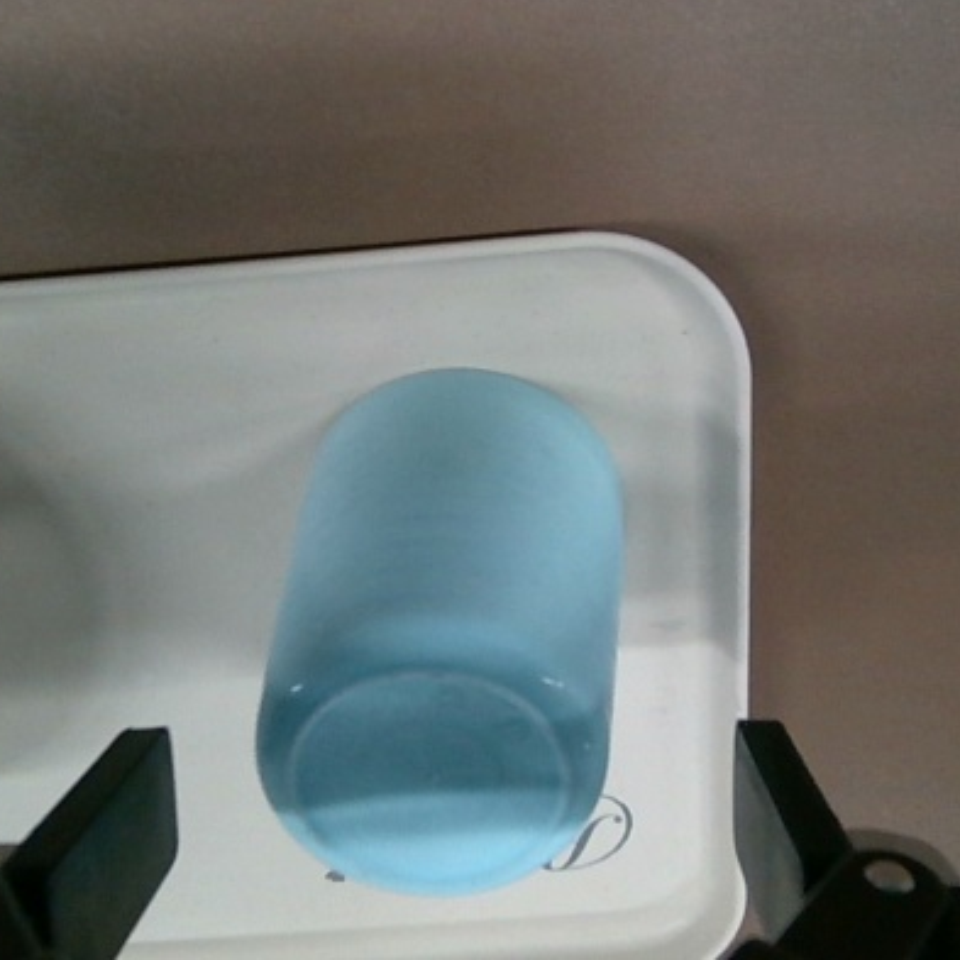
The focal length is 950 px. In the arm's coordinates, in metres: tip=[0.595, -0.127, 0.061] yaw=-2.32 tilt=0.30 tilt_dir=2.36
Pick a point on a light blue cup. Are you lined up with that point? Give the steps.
Light blue cup: pixel (438, 702)
Where the gripper would land: (458, 742)
Error right in the image ≈ 0.000 m
Error up in the image ≈ 0.028 m
Image right, in the arm's axes = (cos(yaw), sin(yaw)) = (cos(-2.32), sin(-2.32)) = (-0.681, -0.732)
Image up, in the arm's axes = (-sin(yaw), cos(yaw)) = (0.732, -0.681)
Move = error right × image right + error up × image up = 0.000 × (-0.681, -0.732) + 0.028 × (0.732, -0.681) = (0.020, -0.019) m
Target = tip + move = (0.595, -0.127) + (0.020, -0.019) = (0.615, -0.146) m
Length of the move = √(0.020² + (-0.019)²) = 0.028 m
Lined up (within 0.02 m)? 0.028 ≥ 0.02, so no
